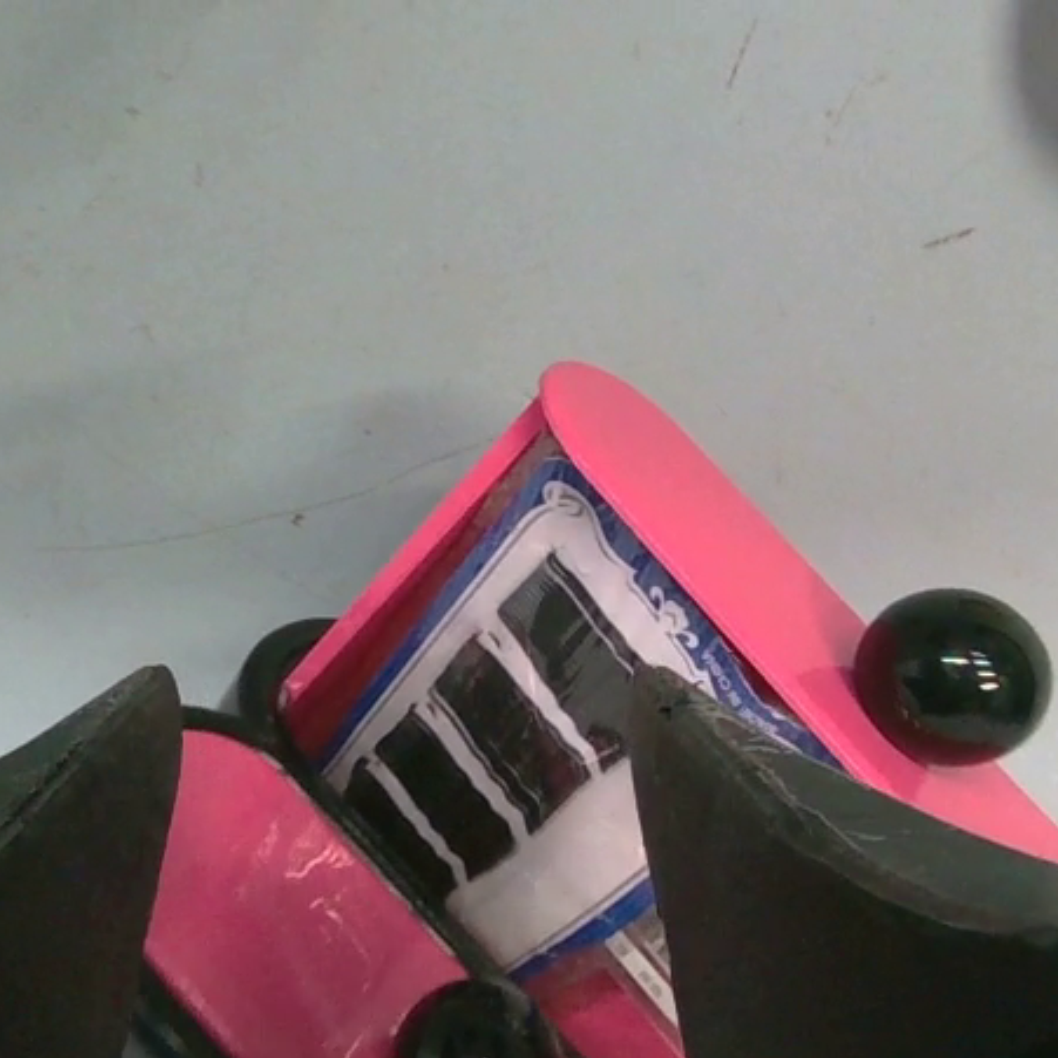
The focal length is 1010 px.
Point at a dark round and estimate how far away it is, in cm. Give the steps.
Position in the image: (951, 669)
Endpoints: (952, 589), (952, 763)
Size in pixels = 763 - 589 = 174 px
True size ≈ 2.9 cm
Depth = focal length · true size / size in pixels = 1010 · 2.9 / 174 = 16.8 cm
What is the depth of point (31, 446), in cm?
43.2
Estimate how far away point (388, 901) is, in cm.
20.7
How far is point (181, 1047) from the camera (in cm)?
16.9
